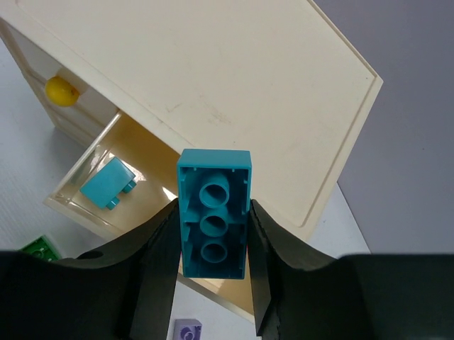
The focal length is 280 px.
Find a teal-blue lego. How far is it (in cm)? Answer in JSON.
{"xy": [213, 176], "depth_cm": 12.4}
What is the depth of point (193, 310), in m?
0.40
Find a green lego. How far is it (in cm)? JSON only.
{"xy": [40, 248], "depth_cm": 31.2}
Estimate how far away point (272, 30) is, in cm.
20.1
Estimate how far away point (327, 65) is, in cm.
22.0
